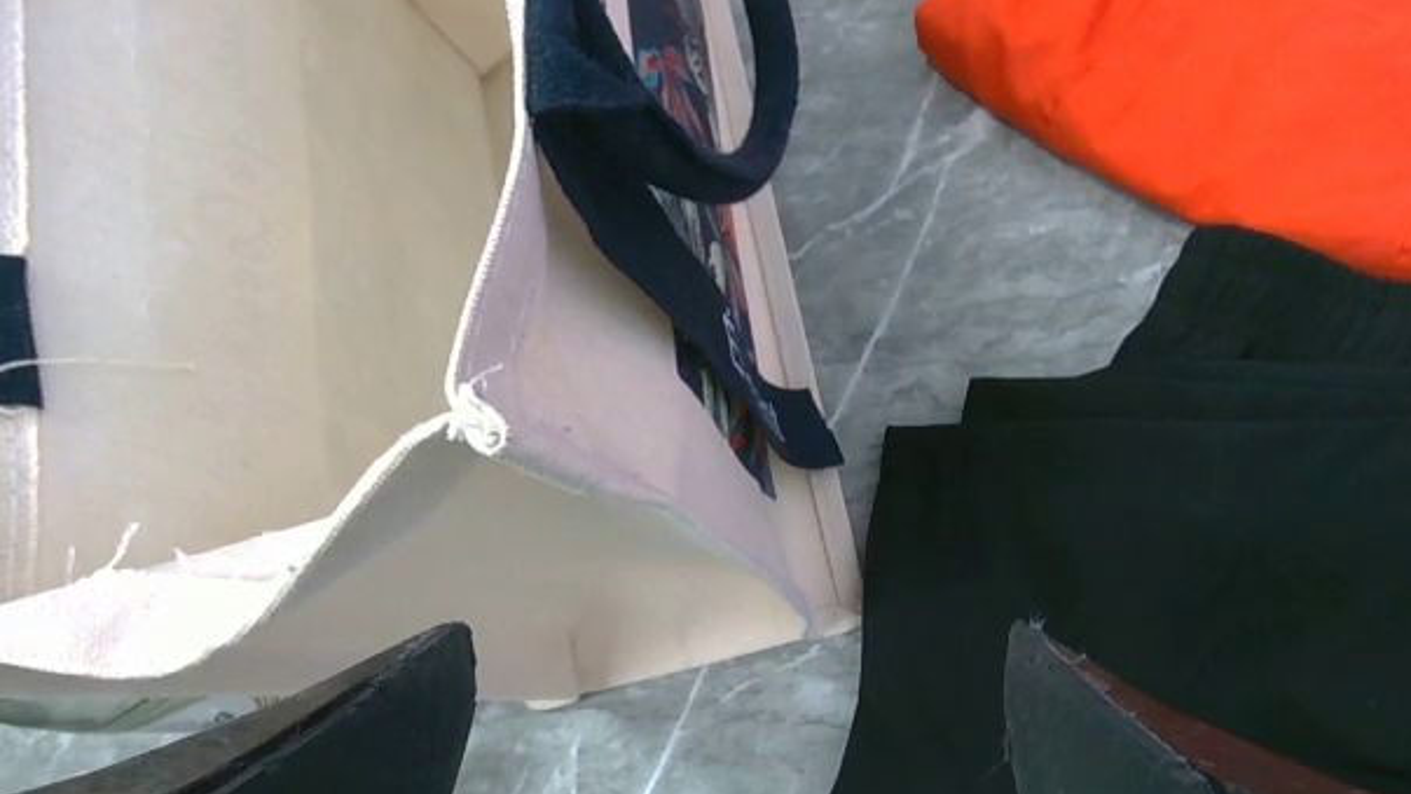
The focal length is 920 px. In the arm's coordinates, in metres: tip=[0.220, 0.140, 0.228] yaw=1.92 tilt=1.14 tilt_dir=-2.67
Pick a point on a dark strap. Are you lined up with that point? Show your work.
Dark strap: pixel (604, 132)
Where the gripper would land if lowered straight down: (902, 716)
Gap right in the picture ≈ -0.021 m
Gap up in the picture ≈ 0.092 m
Picture right, in the arm's axes = (cos(yaw), sin(yaw)) = (cos(1.92), sin(1.92)) = (-0.342, 0.940)
Picture up, in the arm's axes = (-sin(yaw), cos(yaw)) = (-0.940, -0.342)
Move = gap right · picture right + gap up · picture up = -0.021 · (-0.342, 0.940) + 0.092 · (-0.940, -0.342) = (-0.079, -0.051) m
New position = tip + move = (0.220, 0.140) + (-0.079, -0.051) = (0.141, 0.089) m
Distance to move = √((-0.079)² + (-0.051)²) = 0.094 m
Lined up (within 0.02 m)? 0.094 ≥ 0.02, so no
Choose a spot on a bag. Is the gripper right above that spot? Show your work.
Bag: pixel (277, 190)
Where the gripper would land if lowered straight down: (902, 716)
Gap right in the picture ≈ -0.163 m
Gap up in the picture ≈ 0.151 m
Picture right, in the arm's axes = (cos(yaw), sin(yaw)) = (cos(1.92), sin(1.92)) = (-0.342, 0.940)
Picture up, in the arm's axes = (-sin(yaw), cos(yaw)) = (-0.940, -0.342)
Move = gap right · picture right + gap up · picture up = -0.163 · (-0.342, 0.940) + 0.151 · (-0.940, -0.342) = (-0.086, -0.205) m
New position = tip + move = (0.220, 0.140) + (-0.086, -0.205) = (0.134, -0.065) m
Distance to move = √((-0.086)² + (-0.205)²) = 0.222 m
Lined up (within 0.02 m)? 0.222 ≥ 0.02, so no
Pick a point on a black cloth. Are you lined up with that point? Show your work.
Black cloth: pixel (1255, 535)
Where the gripper would land if lowered straight down: (902, 716)
Gap right in the picture ≈ 0.123 m
Gap up in the picture ≈ 0.058 m
Picture right, in the arm's axes = (cos(yaw), sin(yaw)) = (cos(1.92), sin(1.92)) = (-0.342, 0.940)
Picture up, in the arm's axes = (-sin(yaw), cos(yaw)) = (-0.940, -0.342)
Move = gap right · picture right + gap up · picture up = 0.123 · (-0.342, 0.940) + 0.058 · (-0.940, -0.342) = (-0.097, 0.096) m
New position = tip + move = (0.220, 0.140) + (-0.097, 0.096) = (0.123, 0.236) m
Distance to move = √((-0.097)² + 0.096²) = 0.136 m
Lined up (within 0.02 m)? 0.136 ≥ 0.02, so no
